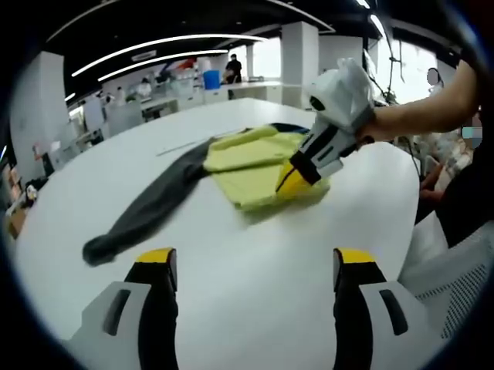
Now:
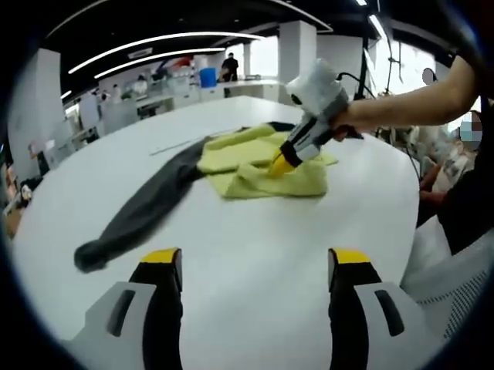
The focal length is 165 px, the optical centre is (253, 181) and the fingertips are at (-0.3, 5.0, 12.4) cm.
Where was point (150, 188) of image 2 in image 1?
[158, 186]
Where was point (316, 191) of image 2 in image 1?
[319, 191]
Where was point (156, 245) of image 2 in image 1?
[159, 241]
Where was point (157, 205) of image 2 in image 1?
[164, 202]
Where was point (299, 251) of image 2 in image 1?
[302, 248]
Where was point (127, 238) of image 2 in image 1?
[136, 232]
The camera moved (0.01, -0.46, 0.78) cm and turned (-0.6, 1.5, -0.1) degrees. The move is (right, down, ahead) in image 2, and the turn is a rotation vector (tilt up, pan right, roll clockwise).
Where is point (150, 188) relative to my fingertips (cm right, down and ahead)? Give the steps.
Same point in image 1: (158, 186)
Lens distortion: too large to triangulate
Estimated depth ≈ 27.0 cm
Right of the camera ≈ -19.6 cm
Down from the camera ≈ 1.4 cm
Offset = (right, down, depth) − fingertips = (-19.6, 1.4, 27.0) − (-0.3, 5.0, 12.4) = (-19.3, -3.6, 14.6) cm
If I closed now, would that point be between the fingertips? no
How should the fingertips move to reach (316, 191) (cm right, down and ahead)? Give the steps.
Same point in image 1: (319, 191)
Lens distortion: small
With the camera's turn undone = (319, 191) rotated by (0.6, -1.5, 0.1) degrees = (314, 189)
Parallax in x = 314 − 316 = -2 px, too small to triangulate
Estimated depth ≈ 26.0 cm
Right of the camera ≈ 10.5 cm
Down from the camera ≈ 1.7 cm
Offset = (right, down, depth) − fingertips = (10.5, 1.7, 26.0) − (-0.3, 5.0, 12.4) = (10.8, -3.3, 13.6) cm
If I closed now, would that point be between the fingertips? no
